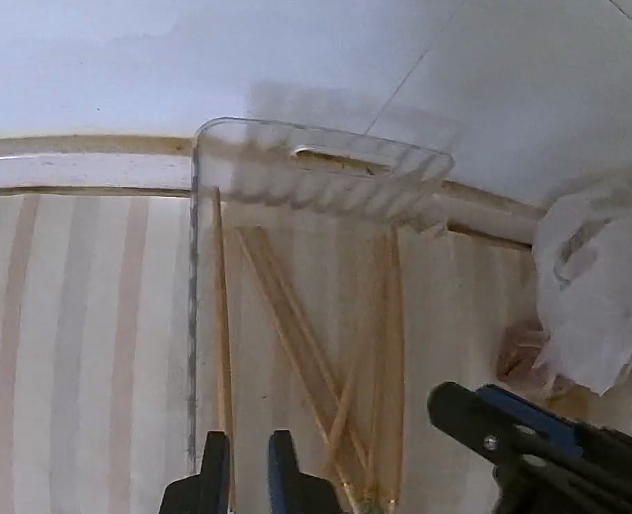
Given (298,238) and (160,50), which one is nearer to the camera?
(160,50)

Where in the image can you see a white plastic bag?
(612, 278)

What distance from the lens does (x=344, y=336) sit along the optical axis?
277 mm

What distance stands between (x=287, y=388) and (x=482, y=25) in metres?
0.228

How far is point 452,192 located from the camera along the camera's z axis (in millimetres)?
296

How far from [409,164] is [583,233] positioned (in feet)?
0.413

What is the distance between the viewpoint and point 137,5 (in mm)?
143

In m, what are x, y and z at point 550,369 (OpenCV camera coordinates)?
(0.187, 0.077, 0.290)

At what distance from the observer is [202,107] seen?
0.216 metres

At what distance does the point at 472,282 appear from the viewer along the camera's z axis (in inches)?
12.83

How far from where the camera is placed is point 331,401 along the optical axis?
259 millimetres

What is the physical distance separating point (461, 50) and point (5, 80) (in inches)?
8.77

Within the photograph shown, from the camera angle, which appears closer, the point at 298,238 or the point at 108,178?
the point at 108,178

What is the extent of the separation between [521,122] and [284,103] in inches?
5.34

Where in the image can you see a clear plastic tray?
(321, 160)

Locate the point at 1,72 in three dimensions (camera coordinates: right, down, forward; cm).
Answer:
(-14.9, -10.3, 15.7)

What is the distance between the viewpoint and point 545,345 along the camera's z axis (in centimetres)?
29.0

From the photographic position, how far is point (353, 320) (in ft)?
0.925
